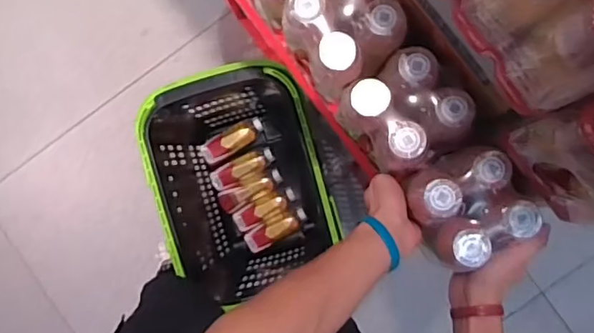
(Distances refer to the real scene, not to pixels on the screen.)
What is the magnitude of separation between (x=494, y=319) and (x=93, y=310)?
53.56 inches

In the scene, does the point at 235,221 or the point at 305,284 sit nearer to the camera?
the point at 305,284

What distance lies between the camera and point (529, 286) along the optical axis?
5.553ft

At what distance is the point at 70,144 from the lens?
1.750 meters

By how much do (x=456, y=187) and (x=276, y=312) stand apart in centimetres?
25.8

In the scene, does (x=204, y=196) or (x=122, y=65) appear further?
(x=122, y=65)

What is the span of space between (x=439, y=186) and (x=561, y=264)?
122.7 centimetres

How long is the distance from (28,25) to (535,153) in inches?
71.18

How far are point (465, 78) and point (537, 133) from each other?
16.3cm

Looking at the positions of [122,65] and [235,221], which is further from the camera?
[122,65]

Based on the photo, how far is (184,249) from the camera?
4.113 ft

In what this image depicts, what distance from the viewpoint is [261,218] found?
1583mm

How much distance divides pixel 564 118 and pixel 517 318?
1468 millimetres

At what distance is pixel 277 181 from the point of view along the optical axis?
1592mm

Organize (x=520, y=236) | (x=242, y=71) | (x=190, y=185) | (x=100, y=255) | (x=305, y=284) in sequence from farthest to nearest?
(x=100, y=255)
(x=190, y=185)
(x=242, y=71)
(x=520, y=236)
(x=305, y=284)

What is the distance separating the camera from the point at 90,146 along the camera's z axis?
67.77 inches

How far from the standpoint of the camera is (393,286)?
5.586 ft

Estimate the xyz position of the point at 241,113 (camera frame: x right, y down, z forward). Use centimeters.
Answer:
(-15.8, -15.2, 154.2)

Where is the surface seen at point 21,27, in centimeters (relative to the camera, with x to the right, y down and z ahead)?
(-94.4, -47.6, 185.3)

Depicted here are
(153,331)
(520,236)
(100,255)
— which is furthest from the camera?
(100,255)

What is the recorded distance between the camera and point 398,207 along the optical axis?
64.5 cm

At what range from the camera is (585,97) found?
0.409 meters

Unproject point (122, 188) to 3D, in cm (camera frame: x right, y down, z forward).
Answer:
(-53.6, 6.7, 166.6)
